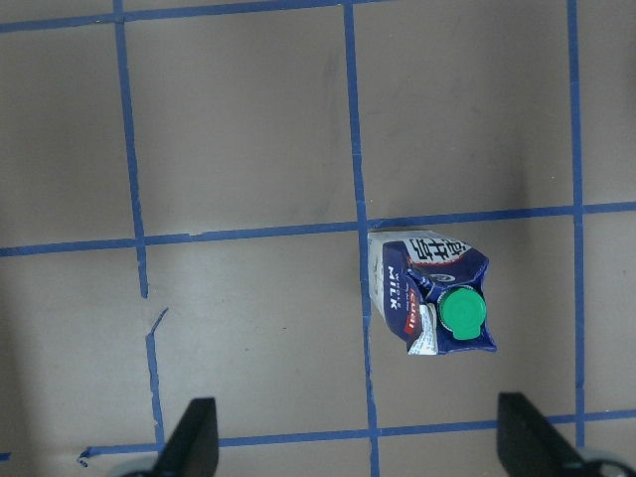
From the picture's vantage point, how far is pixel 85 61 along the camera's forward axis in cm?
48.8

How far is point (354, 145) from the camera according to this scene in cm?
49.9

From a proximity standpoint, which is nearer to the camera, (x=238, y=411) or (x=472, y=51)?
(x=472, y=51)

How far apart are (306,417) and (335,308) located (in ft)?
0.435

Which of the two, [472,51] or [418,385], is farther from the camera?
[418,385]

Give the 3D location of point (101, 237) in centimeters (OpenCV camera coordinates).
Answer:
(-24.5, 0.2, 50.6)

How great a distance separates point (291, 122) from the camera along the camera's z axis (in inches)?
19.54

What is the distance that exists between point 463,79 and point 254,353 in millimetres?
379

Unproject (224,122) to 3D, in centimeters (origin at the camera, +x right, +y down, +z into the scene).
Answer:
(-10.8, -12.2, 49.6)

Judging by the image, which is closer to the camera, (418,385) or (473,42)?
(473,42)

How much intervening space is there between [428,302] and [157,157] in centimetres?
33.6

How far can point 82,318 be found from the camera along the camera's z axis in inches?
20.27

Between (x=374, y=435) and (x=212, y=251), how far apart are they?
281 mm

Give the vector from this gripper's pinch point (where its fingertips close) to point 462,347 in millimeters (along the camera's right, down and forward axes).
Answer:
(87, 19, 163)

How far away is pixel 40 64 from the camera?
488 millimetres

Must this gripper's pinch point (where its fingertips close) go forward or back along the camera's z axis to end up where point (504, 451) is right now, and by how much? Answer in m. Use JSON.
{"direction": "back", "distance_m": 0.019}

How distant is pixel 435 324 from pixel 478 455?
0.306 meters

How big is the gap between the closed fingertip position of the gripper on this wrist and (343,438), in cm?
41.1

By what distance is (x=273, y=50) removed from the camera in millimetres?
488

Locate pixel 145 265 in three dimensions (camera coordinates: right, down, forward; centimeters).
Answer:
(-19.8, 3.4, 51.0)

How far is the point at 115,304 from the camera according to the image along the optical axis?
1.685ft

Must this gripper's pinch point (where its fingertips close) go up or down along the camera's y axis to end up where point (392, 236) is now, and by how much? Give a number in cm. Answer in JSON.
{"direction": "up", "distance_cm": 5.9}

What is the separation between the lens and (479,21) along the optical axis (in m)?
0.487

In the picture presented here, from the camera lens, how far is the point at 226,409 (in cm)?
52.7

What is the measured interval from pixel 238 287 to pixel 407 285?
232mm
